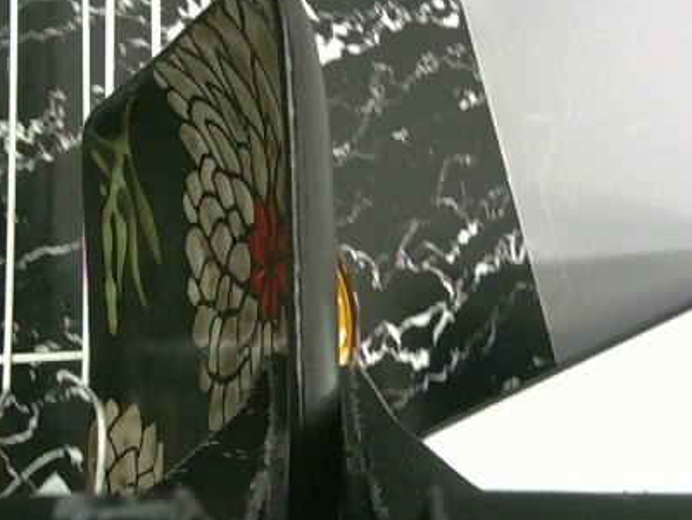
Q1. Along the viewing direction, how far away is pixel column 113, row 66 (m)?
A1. The depth is 0.326m.

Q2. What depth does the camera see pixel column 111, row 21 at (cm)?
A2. It's roughly 32.8cm from the lens.

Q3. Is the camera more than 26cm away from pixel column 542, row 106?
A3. Yes

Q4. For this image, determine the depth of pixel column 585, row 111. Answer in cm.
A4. I'd estimate 53.6cm.

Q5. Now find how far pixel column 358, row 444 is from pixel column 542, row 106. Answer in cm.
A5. Best guess: 51.2cm.

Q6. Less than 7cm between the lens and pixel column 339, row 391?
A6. No

